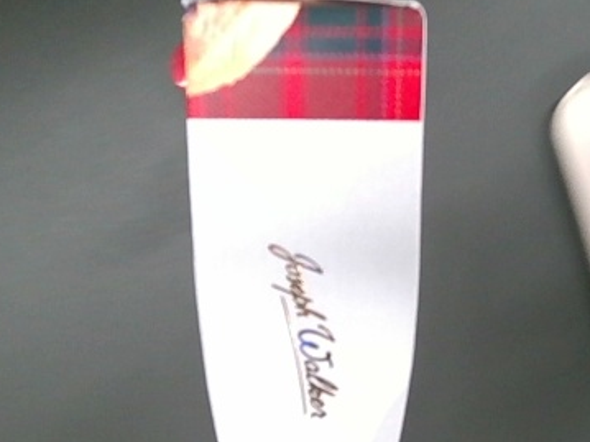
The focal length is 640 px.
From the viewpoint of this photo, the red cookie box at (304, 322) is 4 inches away.
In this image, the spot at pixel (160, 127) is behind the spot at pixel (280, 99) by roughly 14 inches.
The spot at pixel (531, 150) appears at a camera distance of 17 inches.
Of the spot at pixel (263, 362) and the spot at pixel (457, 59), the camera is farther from the spot at pixel (457, 59).
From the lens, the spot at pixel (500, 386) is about 17 inches away.
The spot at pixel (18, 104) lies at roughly 18 inches from the camera.
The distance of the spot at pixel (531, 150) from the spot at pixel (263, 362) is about 15 inches.
